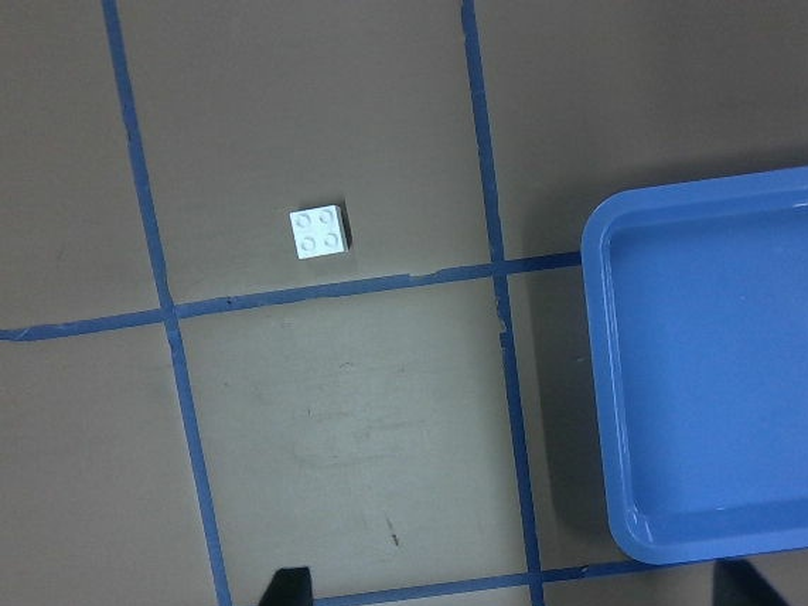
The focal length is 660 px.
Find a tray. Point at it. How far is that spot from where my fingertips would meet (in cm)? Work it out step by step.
Where the fingertips would meet: pixel (507, 578), depth ~ 16.0 cm
Tray: pixel (746, 296), depth ~ 47.1 cm
Forward = object depth - fingertip depth = 47.1 - 16.0 = 31.1 cm
Right of the fingertips ~ 19.5 cm
Down from the fingertips ~ -9.0 cm
Distance = sqrt(forward**2 + right**2 + down**2) = sqrt(31.1**2 + 19.5**2 + (-9.0)**2) = 37.8 cm
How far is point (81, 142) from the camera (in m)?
0.457
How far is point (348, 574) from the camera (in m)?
0.505
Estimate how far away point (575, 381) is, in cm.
48.1
